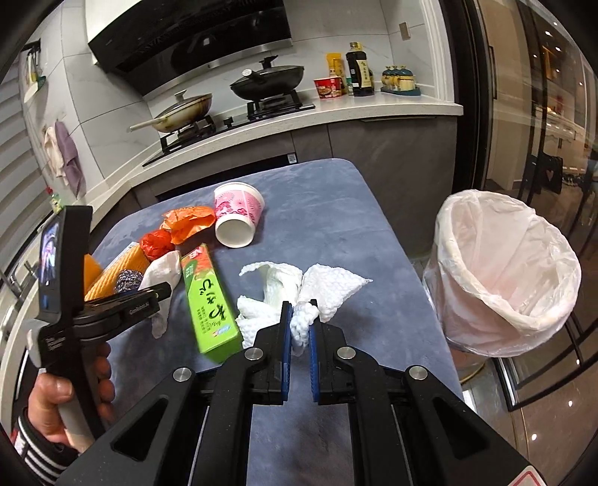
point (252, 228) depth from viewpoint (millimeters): 294
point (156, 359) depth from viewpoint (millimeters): 198
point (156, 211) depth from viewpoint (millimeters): 501
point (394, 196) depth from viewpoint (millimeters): 846
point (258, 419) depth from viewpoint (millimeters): 147
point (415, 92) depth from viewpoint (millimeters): 747
